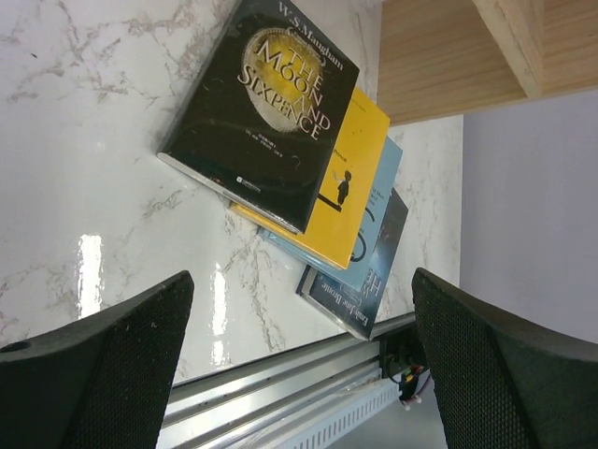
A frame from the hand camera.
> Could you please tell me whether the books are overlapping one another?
Yes, they overlap.
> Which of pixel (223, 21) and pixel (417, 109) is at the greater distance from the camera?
pixel (417, 109)
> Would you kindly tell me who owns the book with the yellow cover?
I can't tell from the photo.
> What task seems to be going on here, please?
The gripper seems to be about to handle or arrange the books on the marbled surface.
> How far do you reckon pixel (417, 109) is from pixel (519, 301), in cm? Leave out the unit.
53.7
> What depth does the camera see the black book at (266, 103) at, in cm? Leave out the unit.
34.5
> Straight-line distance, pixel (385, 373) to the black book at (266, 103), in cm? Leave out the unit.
43.6
